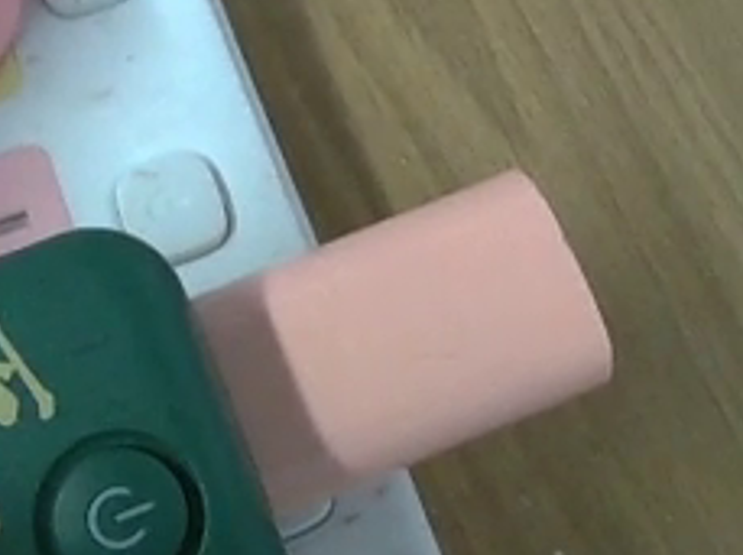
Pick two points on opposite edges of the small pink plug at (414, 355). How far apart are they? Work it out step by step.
Real span ≈ 2.5 cm
Endpoints: (364, 232), (451, 445)
Span in the image = √((451 - 364)² + (445 - 232)²) = 230 px
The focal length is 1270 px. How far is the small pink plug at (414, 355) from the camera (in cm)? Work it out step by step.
Depth = focal length · real span / span in the image = 1270 · 2.5 / 230 = 13.8 cm
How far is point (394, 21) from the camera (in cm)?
23.0
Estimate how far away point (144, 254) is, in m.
0.126
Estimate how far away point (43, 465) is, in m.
0.117
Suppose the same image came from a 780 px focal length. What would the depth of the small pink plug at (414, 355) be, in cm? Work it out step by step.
Depth = focal length · real span / span in the image = 780 · 2.5 / 230 = 8.5 cm
